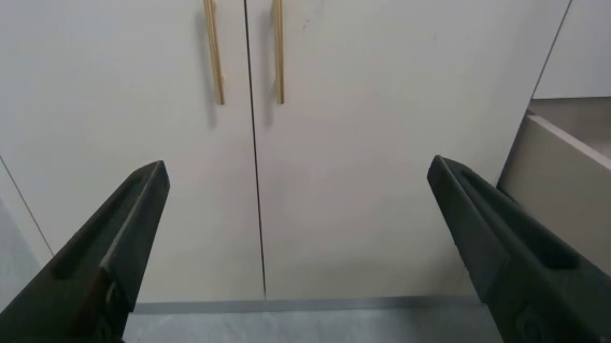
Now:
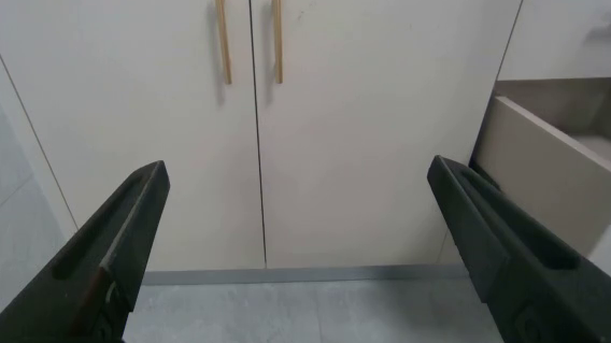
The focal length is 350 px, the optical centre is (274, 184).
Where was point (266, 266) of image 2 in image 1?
[265, 297]
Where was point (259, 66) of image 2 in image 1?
[257, 82]
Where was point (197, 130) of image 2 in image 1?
[186, 154]
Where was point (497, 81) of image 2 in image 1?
[533, 98]
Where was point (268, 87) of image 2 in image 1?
[267, 107]
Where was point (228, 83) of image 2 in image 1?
[221, 103]
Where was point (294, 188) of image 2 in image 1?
[296, 216]
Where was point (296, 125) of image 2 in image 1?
[299, 148]
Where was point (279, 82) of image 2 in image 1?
[280, 102]
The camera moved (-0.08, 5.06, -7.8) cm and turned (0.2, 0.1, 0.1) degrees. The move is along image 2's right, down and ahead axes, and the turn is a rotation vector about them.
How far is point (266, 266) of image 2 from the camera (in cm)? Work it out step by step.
Match in image 1: (265, 297)
Lens distortion: small
Without the rotation = (265, 297) rotated by (-0.2, -0.1, -0.1) degrees = (265, 298)
Shift in y = 298 - 266 = 32 px
Pixels from centre = 298 - 184 = 114 px
Depth = (focal length * move down - pixels from centre * move ahead) / shift = (350 * 5.06 - 114 * (-7.8)) / 32 = (1771 - (-889.2)) / 32 = 2660.2 / 32 = 83.1 cm
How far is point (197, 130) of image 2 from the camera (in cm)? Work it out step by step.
Match in image 1: (186, 154)
Lens distortion: small
Without the rotation = (186, 154) rotated by (-0.2, -0.1, -0.1) degrees = (185, 155)
Shift in y = 155 - 130 = 25 px
Pixels from centre = 155 - 184 = -29 px
Depth = (focal length * move down - pixels from centre * move ahead) / shift = (350 * 5.06 - (-29) * (-7.8)) / 25 = (1771 - 226.2) / 25 = 1544.8 / 25 = 61.8 cm
